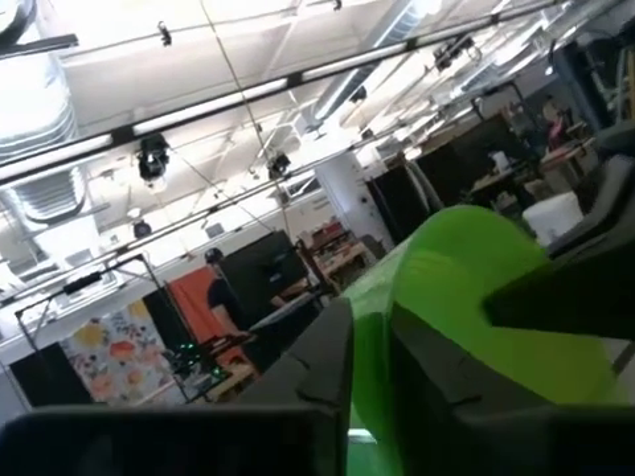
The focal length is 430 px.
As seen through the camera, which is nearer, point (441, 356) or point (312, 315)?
point (441, 356)

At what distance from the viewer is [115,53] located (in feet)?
9.497

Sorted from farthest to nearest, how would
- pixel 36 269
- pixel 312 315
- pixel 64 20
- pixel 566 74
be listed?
pixel 36 269 > pixel 312 315 > pixel 64 20 > pixel 566 74

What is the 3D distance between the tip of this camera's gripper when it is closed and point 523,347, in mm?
81

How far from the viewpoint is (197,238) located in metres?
4.964

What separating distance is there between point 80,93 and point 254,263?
1.759 metres

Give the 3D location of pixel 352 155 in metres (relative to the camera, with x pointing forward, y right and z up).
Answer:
(5.623, 0.462, 1.081)

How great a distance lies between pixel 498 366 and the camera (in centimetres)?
15.2

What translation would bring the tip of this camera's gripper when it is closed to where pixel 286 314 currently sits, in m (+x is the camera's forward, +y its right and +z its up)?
(3.231, -0.253, -0.573)

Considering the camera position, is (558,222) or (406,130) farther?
(406,130)

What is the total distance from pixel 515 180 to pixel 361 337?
218.44 inches

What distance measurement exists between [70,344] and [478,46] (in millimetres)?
5784

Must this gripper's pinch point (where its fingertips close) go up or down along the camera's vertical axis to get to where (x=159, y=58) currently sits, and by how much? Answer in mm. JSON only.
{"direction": "up", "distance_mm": 1340}

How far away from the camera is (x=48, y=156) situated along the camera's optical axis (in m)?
2.848

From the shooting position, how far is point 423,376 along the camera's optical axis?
0.067 meters

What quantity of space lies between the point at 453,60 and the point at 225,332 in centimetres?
423.5

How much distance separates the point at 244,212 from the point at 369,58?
7.405 feet

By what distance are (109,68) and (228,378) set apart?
2286 mm

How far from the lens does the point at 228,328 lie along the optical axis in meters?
3.508

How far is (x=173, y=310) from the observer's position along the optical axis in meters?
4.117

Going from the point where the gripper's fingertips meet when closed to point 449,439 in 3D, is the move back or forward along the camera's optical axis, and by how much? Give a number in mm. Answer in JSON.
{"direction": "back", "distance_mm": 52}

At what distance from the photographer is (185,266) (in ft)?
15.951

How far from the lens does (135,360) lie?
4599 mm

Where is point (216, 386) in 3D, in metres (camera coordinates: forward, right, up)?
(2.722, -0.642, -0.947)

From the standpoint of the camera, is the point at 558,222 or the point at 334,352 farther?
the point at 558,222

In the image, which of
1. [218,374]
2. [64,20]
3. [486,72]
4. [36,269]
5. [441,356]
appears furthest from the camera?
[486,72]

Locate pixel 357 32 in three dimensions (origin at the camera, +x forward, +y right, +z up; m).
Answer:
(4.409, 0.418, 2.119)
